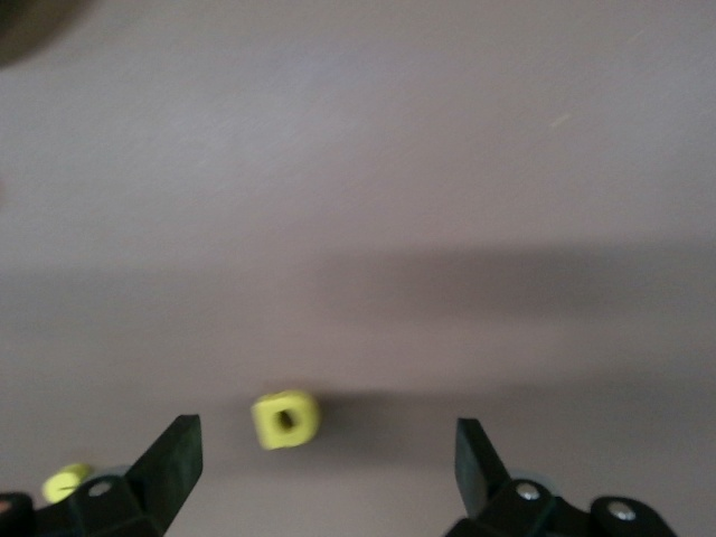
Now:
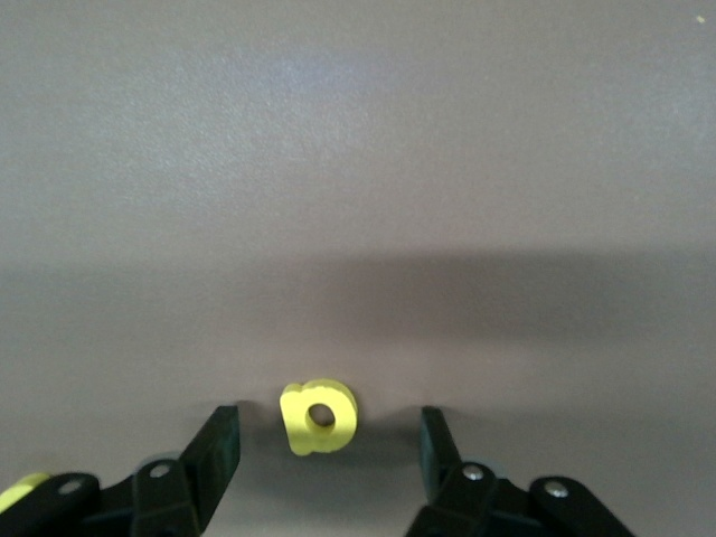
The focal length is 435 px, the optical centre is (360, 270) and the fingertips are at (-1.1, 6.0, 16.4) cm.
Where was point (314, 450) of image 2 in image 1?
[283, 445]
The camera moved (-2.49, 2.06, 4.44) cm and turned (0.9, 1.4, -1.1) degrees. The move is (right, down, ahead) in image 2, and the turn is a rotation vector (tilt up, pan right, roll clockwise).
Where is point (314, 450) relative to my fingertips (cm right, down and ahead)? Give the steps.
Match in image 1: (283, 445)
Lens distortion: small
Corrected for the turn = (283, 445) rotated by (-0.9, -1.4, 1.1) degrees = (268, 452)
Parallax in x = 268 - 314 = -46 px
Pixels from centre = 268 - 360 = -92 px
Depth = (focal length * move right - pixels from centre * move ahead) / parallax = (435 * (-2.49) - (-92) * 4.44) / (-46) = (-1083.15 - (-408.48)) / (-46) = -674.67 / (-46) = 14.7 cm
Right of the camera = (x - centre x) * depth / focal length = (314 - 360) * 14.7 / 435 = -1.6 cm
Down from the camera = (y - centre y) * depth / focal length = (450 - 270) * 14.7 / 435 = 6.1 cm
From the fingertips = (right, down, depth) - fingertips = (-1.6, 6.1, 14.7) - (-1.1, 6.0, 16.4) = (-0.5, 0.1, -1.7) cm
Between the fingers? yes
